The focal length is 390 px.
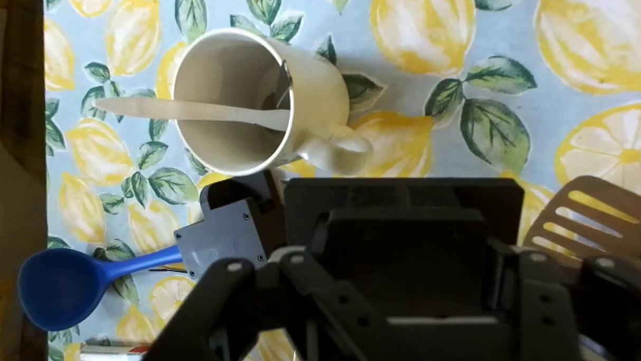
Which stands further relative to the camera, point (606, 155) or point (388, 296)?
point (606, 155)

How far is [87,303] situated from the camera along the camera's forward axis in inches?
16.95

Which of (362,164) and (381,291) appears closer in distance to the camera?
(381,291)

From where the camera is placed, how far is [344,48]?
0.30 meters

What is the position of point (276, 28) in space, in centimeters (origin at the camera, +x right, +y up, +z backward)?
(-3.5, 12.3, -31.6)

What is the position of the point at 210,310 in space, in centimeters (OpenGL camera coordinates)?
(-2.8, -3.3, -9.7)

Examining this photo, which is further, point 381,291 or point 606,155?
point 606,155

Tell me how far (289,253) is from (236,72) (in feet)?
0.60

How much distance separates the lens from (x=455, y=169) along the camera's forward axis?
0.28m

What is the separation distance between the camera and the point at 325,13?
0.983 feet

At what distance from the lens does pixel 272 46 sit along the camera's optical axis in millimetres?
212

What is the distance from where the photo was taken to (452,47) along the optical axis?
26.9 centimetres

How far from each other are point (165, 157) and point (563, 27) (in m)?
0.34

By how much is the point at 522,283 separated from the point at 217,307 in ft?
0.26

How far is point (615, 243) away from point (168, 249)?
357 mm

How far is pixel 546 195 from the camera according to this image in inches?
10.27

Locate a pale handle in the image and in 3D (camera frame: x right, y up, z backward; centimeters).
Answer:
(194, 110), at (-7.9, 4.4, -24.4)

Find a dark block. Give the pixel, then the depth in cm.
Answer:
[405,232], 13.4 cm

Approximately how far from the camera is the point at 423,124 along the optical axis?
0.28 metres
